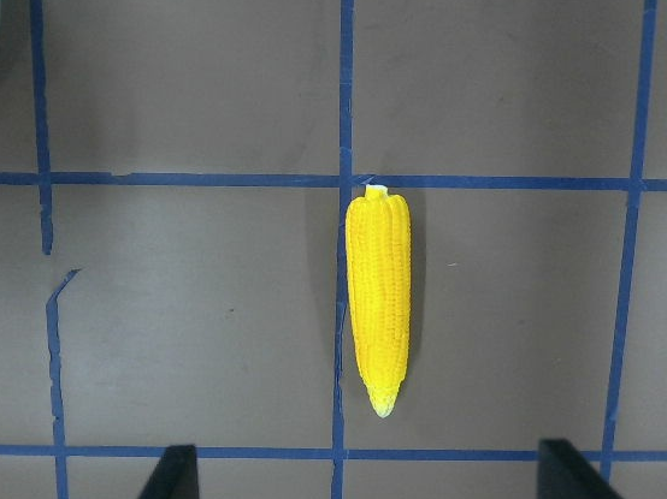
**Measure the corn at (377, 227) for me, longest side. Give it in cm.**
Approx. 18.7cm.

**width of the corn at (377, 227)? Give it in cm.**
Approx. 4.7cm.

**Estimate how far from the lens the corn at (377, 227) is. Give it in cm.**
Approx. 41.3cm.

